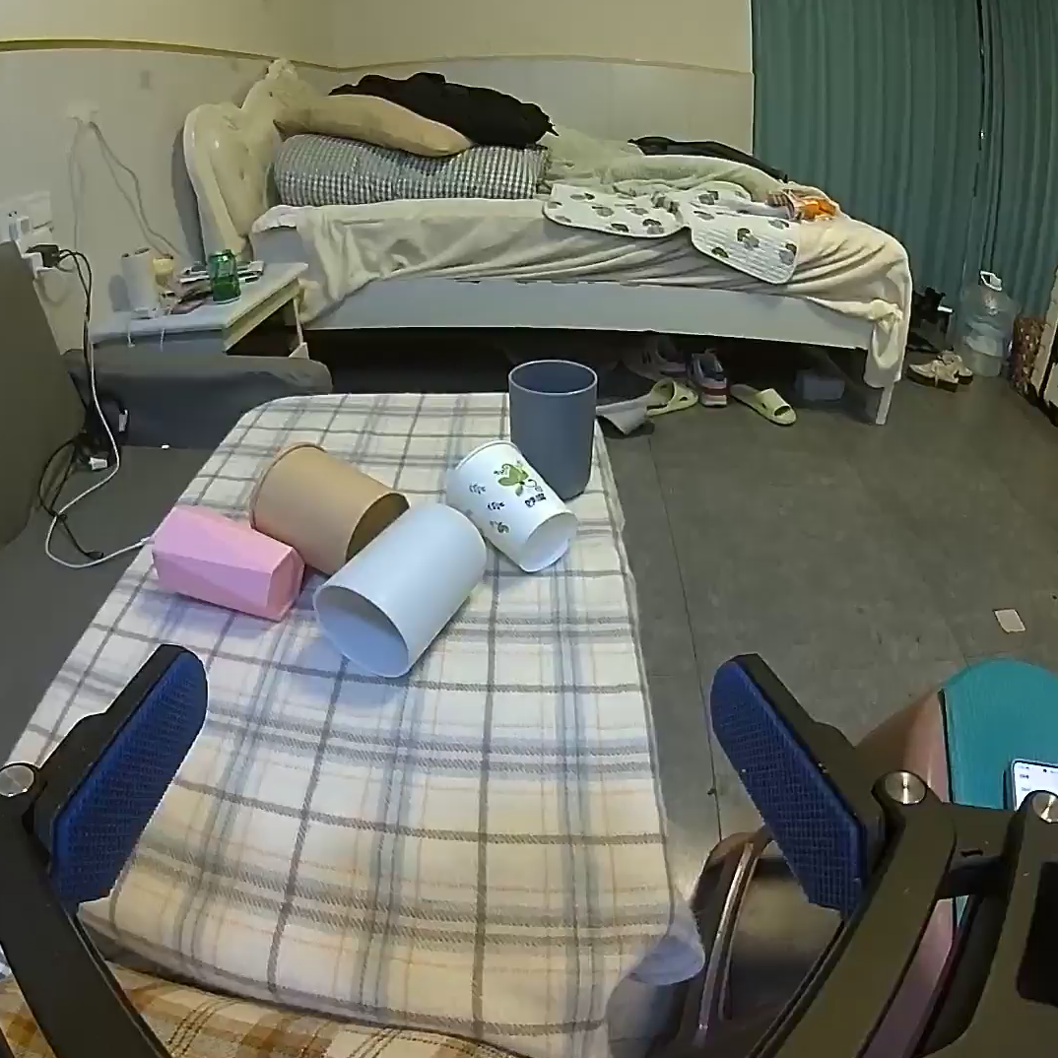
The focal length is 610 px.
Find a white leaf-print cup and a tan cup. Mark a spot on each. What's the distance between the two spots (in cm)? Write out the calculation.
White leaf-print cup: pixel (512, 506), depth ≈ 41.7 cm
Tan cup: pixel (327, 518), depth ≈ 39.3 cm
Difference in the image plane ≈ 12.3 cm
Depth difference = 41.7 − 39.3 = 2.4 cm
Straight-line distance = √(difference in the image plane² + depth difference²) = √(12.3² + 2.4²) = 12.5 cm
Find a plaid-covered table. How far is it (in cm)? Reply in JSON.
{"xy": [384, 802], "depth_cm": 28.3}
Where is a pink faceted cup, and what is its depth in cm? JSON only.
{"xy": [229, 562], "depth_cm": 37.9}
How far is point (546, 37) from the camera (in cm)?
236.5
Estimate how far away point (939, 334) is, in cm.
238.3
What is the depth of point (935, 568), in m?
1.066
